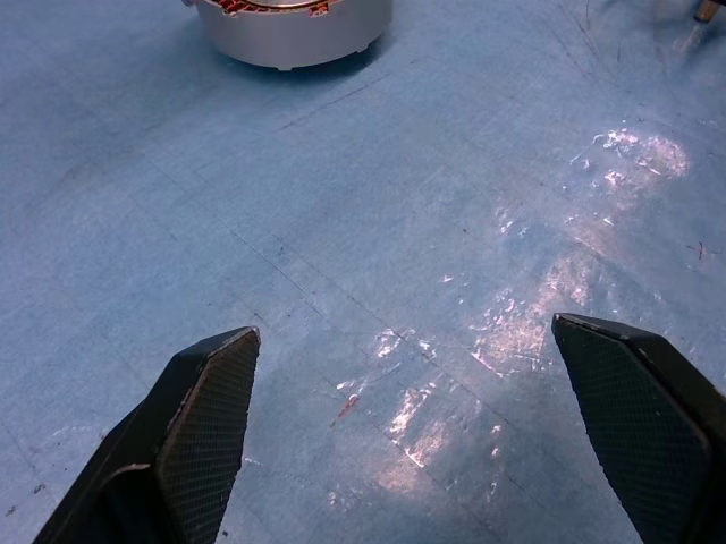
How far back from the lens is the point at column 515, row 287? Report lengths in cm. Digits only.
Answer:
15.1
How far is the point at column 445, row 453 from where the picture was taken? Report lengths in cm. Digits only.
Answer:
12.5
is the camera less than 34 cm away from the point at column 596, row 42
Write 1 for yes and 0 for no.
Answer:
1
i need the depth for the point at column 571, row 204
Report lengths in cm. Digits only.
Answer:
16.9
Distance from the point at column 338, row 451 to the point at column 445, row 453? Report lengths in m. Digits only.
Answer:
0.030
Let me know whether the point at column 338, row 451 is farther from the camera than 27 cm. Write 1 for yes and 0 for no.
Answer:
0
